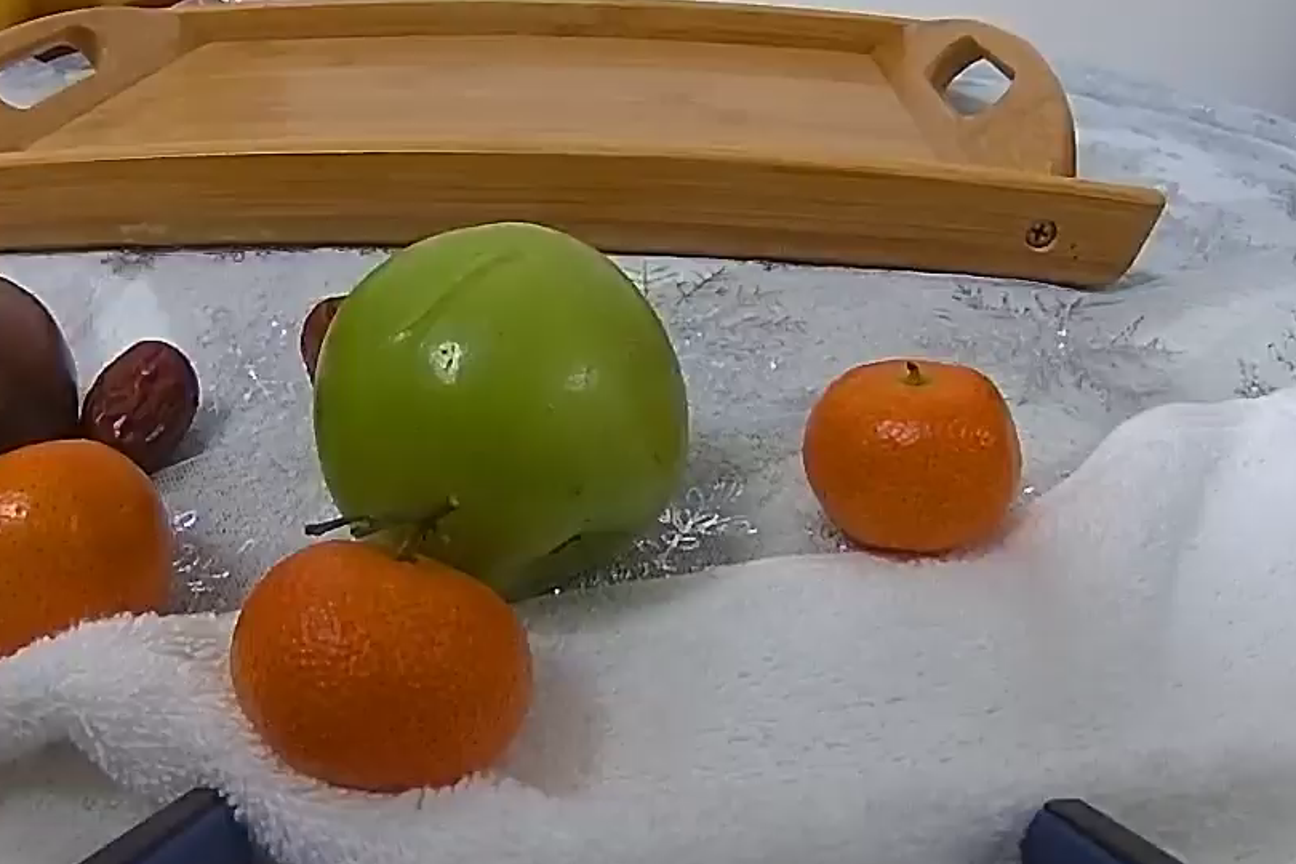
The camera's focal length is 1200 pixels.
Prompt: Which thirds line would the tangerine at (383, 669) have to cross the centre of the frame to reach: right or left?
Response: right

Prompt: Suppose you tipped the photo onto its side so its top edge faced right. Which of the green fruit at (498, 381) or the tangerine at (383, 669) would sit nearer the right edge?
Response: the green fruit

